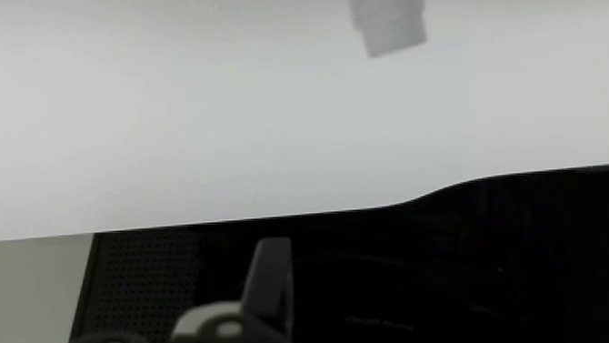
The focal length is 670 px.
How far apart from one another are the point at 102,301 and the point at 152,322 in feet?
0.255

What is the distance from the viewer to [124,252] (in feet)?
2.869

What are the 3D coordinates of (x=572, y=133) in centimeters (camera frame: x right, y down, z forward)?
(14.8, -2.1, 35.9)

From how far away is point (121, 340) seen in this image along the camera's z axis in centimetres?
11.1

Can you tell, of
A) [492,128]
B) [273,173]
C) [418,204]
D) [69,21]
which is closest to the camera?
[69,21]

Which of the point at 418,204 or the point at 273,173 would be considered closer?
the point at 273,173

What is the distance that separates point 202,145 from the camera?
39.9cm

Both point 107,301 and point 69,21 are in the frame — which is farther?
point 107,301

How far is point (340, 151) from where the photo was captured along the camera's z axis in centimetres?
39.4

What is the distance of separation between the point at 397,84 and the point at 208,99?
0.100 m

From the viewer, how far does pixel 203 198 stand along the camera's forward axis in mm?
466

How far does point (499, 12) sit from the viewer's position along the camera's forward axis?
0.281 metres

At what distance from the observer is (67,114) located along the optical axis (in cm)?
37.9

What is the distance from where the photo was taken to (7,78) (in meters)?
0.353

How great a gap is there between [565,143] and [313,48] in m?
0.158

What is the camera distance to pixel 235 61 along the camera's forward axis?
1.068 ft

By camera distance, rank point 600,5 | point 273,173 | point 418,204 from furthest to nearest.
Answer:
point 418,204
point 273,173
point 600,5

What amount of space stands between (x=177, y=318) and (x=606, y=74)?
0.623 metres

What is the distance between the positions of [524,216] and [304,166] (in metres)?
0.301

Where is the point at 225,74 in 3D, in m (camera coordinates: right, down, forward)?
(-0.039, -0.048, 0.335)

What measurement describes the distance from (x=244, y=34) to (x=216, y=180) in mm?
151

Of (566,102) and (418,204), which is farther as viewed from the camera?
(418,204)

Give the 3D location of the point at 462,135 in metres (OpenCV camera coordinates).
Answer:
(0.088, -0.020, 0.368)
